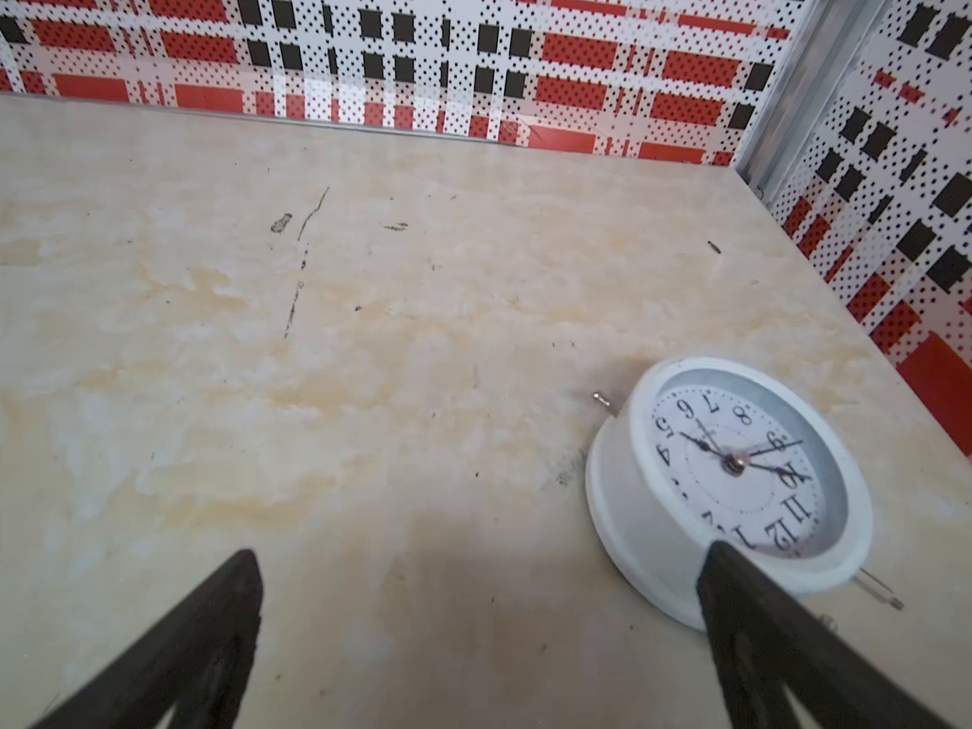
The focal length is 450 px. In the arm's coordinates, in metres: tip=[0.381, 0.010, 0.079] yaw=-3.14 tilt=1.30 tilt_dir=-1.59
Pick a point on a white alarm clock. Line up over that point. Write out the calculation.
White alarm clock: pixel (746, 464)
Spot straight below the gripper: (448, 669)
Error right in the picture ≈ 0.099 m
Error up in the picture ≈ 0.048 m
Picture right, in the arm's axes = (cos(yaw), sin(yaw)) = (cos(-3.14), sin(-3.14)) = (-1.000, -0.002)
Picture up, in the arm's axes = (-sin(yaw), cos(yaw)) = (0.002, -1.000)
Move = error right × picture right + error up × picture up = 0.099 × (-1.000, -0.002) + 0.048 × (0.002, -1.000) = (-0.099, -0.048) m
Target = tip + move = (0.381, 0.010) + (-0.099, -0.048) = (0.282, -0.038) m
Length of the move = √((-0.099)² + (-0.048)²) = 0.110 m
Lined up to begin with (within 0.02 m)? 0.110 ≥ 0.02, so no
